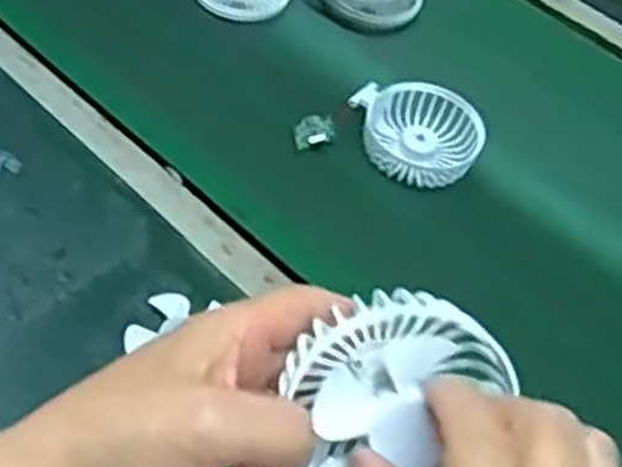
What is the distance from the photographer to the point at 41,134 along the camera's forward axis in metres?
0.682

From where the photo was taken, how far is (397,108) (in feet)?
2.459

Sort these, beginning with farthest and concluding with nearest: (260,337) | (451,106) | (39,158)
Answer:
(451,106), (39,158), (260,337)

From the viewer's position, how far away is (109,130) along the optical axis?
0.708 meters

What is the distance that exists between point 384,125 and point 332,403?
1.412 ft

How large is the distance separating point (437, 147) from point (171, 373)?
46.7 centimetres

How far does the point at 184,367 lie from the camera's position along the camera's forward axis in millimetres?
315

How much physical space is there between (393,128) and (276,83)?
0.642 ft

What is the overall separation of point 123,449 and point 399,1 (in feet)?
2.166

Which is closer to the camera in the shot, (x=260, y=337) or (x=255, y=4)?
(x=260, y=337)

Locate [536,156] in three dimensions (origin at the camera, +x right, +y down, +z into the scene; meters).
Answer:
(0.211, -0.073, 0.879)

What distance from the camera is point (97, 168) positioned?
0.673 m

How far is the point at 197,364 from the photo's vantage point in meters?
0.317

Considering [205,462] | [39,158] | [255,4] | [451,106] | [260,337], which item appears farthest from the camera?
[255,4]

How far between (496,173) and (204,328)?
1.984 feet

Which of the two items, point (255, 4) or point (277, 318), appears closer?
point (277, 318)

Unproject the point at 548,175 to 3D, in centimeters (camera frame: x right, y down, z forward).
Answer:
(22.4, -5.5, 88.3)

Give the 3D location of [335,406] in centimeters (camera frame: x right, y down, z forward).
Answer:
(0.9, 6.6, 34.5)

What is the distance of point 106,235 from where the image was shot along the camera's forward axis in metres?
0.640

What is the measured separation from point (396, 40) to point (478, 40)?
0.248ft

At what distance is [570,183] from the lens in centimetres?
88.3

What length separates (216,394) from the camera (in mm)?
304

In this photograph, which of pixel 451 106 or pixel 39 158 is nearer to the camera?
pixel 39 158
